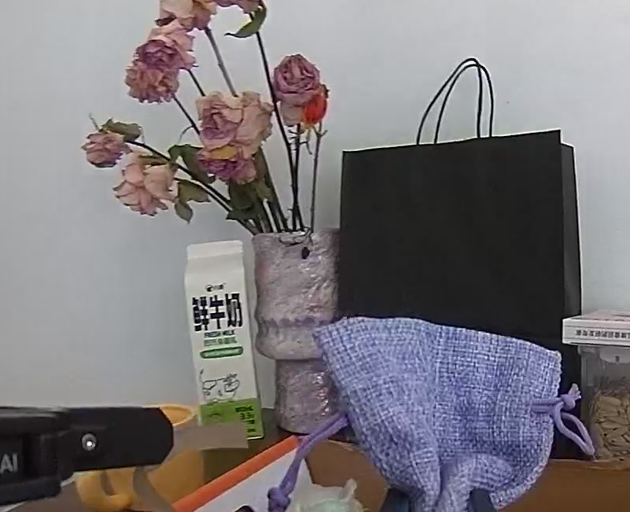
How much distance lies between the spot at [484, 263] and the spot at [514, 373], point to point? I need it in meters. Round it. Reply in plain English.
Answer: ~0.42 meters
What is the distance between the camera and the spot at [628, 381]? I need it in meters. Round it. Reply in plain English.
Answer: That's 0.49 meters.
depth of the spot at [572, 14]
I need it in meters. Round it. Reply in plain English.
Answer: It's 0.61 meters away.
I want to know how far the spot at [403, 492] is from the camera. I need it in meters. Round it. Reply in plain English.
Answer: Maybe 0.13 meters.
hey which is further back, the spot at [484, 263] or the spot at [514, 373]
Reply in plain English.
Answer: Looks like the spot at [484, 263].
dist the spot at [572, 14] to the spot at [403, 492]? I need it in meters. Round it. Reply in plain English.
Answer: Best guess: 0.65 meters.
